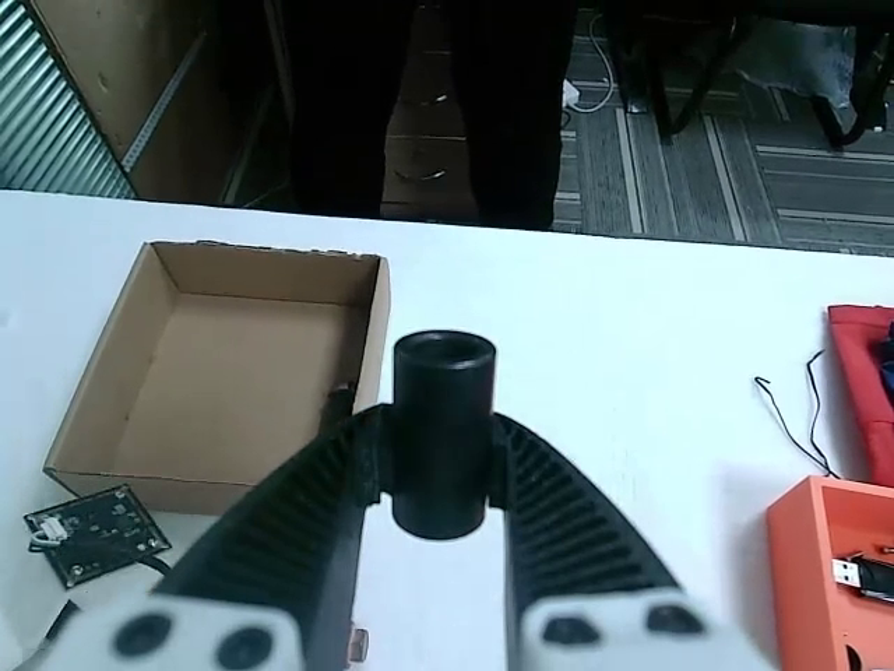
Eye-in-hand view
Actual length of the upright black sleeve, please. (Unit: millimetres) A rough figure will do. ~48 mm
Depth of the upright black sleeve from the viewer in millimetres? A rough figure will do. ~134 mm
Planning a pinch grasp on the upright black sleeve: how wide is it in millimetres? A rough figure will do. ~24 mm
